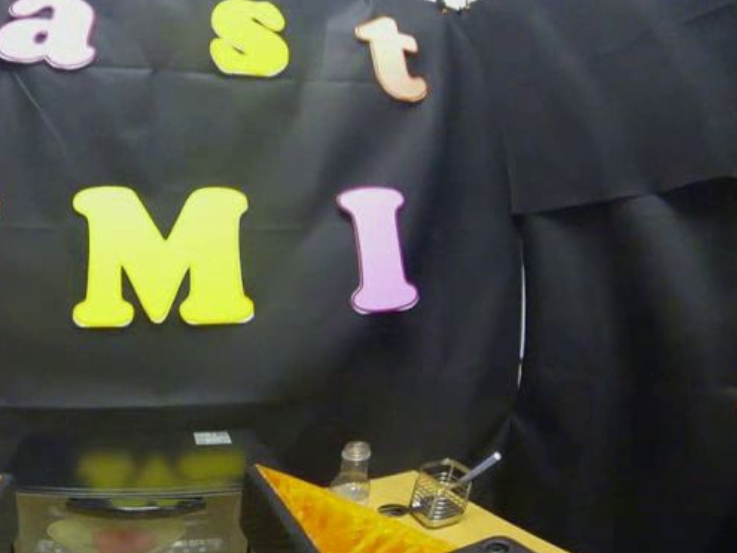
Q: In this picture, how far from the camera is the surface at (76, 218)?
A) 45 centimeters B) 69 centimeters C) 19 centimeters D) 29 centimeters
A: B
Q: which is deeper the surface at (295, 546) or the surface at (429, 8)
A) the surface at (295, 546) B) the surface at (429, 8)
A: B
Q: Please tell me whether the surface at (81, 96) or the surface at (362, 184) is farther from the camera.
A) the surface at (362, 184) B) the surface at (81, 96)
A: A
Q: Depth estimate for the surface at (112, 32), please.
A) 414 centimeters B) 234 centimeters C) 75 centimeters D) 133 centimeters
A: C
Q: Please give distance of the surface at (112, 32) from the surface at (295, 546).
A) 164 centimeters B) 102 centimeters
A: B
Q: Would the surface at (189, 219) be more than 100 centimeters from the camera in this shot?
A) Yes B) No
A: B
